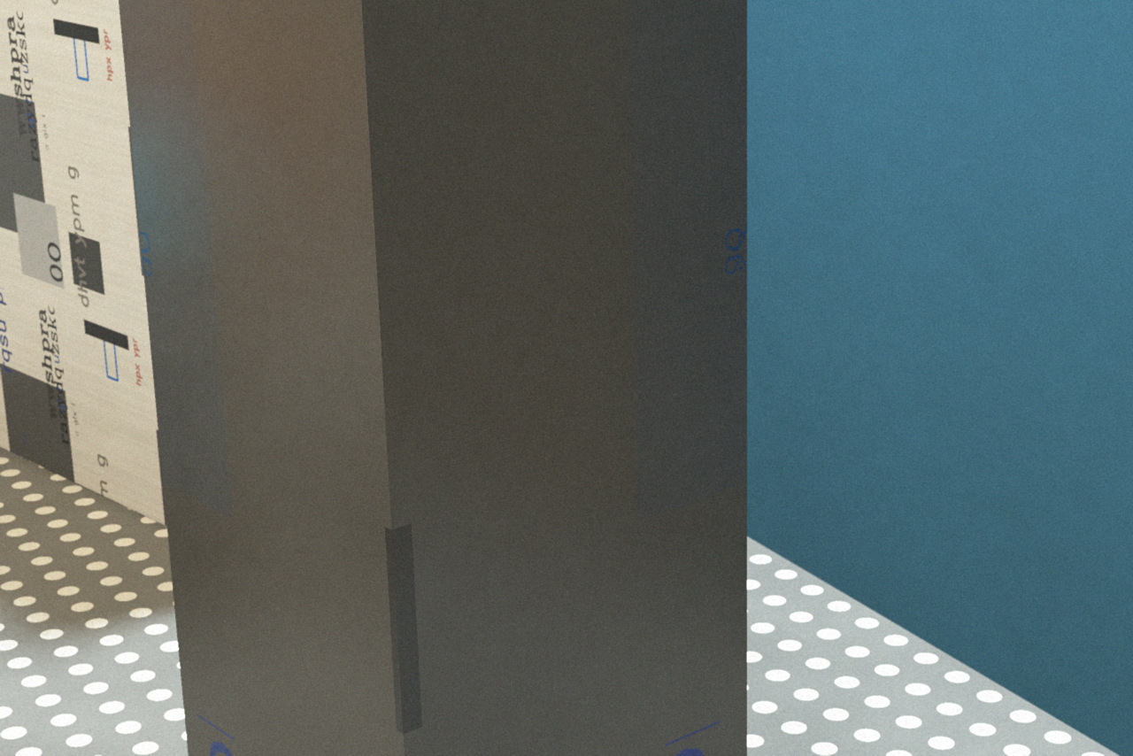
Prompt: how far away is the spot at (x=658, y=281) from the camera in this shot
[A] 35 centimetres [B] 19 centimetres
Response: A

Prompt: From this vantage point, how far off is the spot at (x=764, y=195)?
[A] 36 centimetres [B] 17 centimetres [C] 169 centimetres [D] 78 centimetres
Response: D

Prompt: How far away does the spot at (x=149, y=404) sit from the point where this was shot?
[A] 55 centimetres [B] 129 centimetres [C] 84 centimetres [D] 198 centimetres
Response: A

Prompt: depth of the spot at (x=403, y=559)
[A] 58 centimetres [B] 33 centimetres [C] 183 centimetres [D] 103 centimetres
Response: B

Prompt: I'm wondering how far the spot at (x=865, y=72) is from the spot at (x=149, y=404).
[A] 28 centimetres [B] 13 centimetres
Response: A

